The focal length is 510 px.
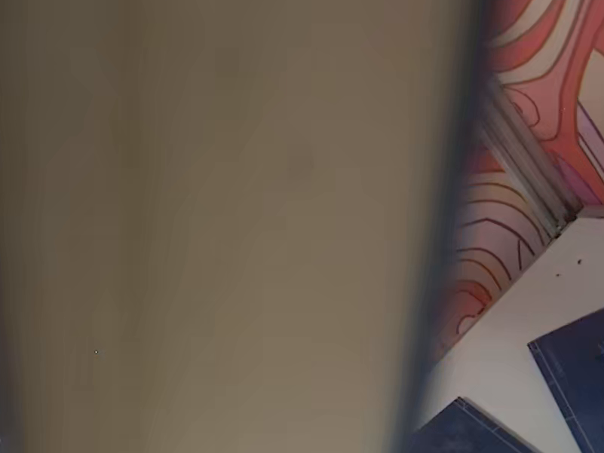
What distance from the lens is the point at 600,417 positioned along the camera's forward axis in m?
0.59

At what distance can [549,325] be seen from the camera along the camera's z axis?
0.73m

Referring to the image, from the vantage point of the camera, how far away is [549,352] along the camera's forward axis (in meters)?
0.69

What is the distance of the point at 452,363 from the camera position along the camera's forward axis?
771mm

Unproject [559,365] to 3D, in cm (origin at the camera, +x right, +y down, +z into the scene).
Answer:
(27.5, 15.2, 66.9)

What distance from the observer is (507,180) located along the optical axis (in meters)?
0.86

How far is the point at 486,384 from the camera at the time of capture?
707 mm

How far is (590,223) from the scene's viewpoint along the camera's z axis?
2.759 feet

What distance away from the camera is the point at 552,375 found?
0.66 meters

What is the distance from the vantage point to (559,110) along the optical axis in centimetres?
76.0
